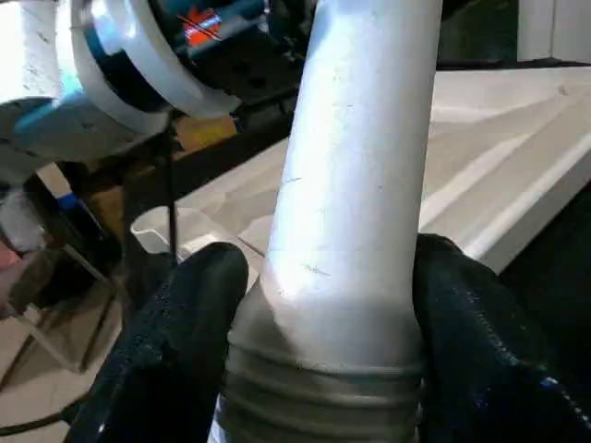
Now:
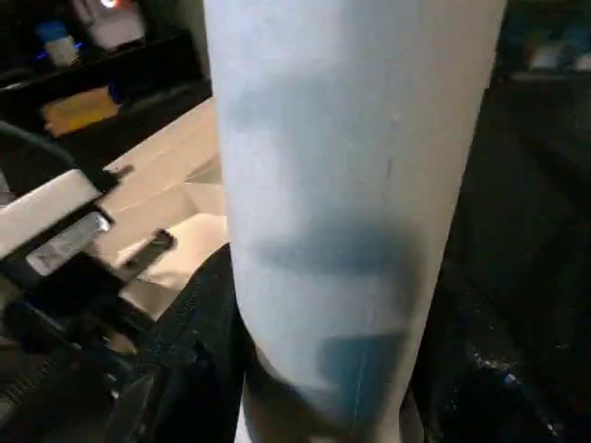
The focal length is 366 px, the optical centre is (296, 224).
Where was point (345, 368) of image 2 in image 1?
out of view
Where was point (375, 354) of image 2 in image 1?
out of view
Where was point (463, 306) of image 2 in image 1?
on the gripper
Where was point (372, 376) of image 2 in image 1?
out of view
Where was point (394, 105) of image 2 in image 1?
out of view
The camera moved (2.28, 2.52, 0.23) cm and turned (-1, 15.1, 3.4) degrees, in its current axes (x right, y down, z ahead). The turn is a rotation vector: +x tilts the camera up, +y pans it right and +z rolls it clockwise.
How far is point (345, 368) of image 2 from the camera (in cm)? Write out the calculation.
Same point in image 1: out of view, so can't triangulate
Estimated depth: about 6.9 cm
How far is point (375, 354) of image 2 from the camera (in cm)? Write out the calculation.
Same point in image 1: out of view, so can't triangulate
Estimated depth: about 6.8 cm
